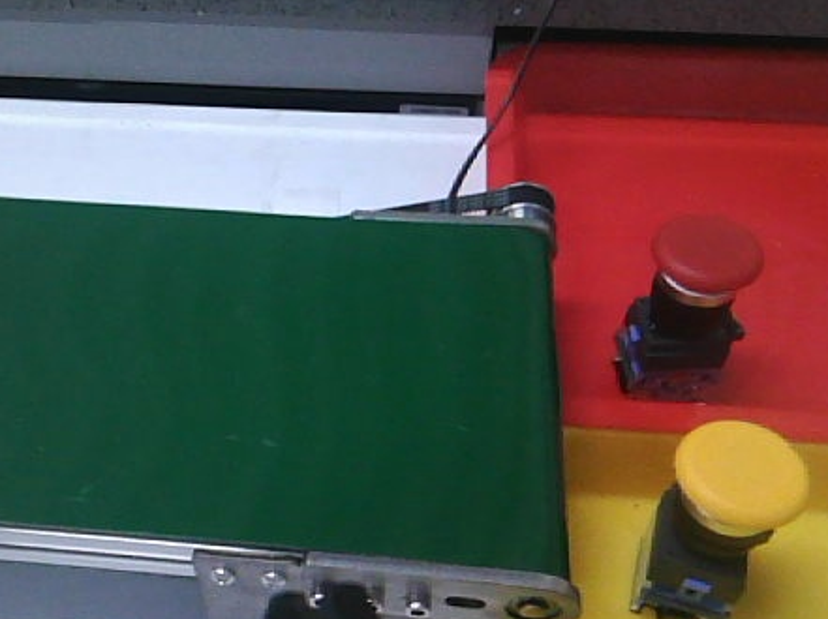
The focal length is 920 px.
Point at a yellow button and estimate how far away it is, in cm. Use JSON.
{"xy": [742, 479], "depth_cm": 27.5}
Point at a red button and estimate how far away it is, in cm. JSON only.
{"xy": [705, 254], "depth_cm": 33.1}
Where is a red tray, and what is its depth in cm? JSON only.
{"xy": [789, 141], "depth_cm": 48.8}
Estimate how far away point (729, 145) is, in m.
0.488
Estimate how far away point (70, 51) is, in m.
0.524
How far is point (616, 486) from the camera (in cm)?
36.0
